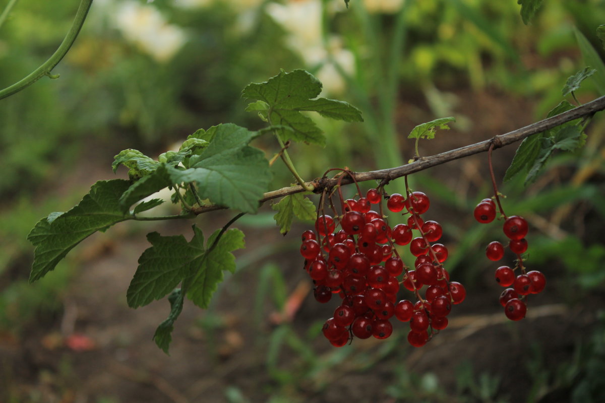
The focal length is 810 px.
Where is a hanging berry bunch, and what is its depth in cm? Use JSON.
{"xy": [378, 266], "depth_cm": 30.3}
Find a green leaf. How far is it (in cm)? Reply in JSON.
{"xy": [296, 102], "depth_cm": 31.5}
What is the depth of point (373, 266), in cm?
30.5
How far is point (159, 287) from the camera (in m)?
0.311
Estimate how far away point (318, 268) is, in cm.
30.3
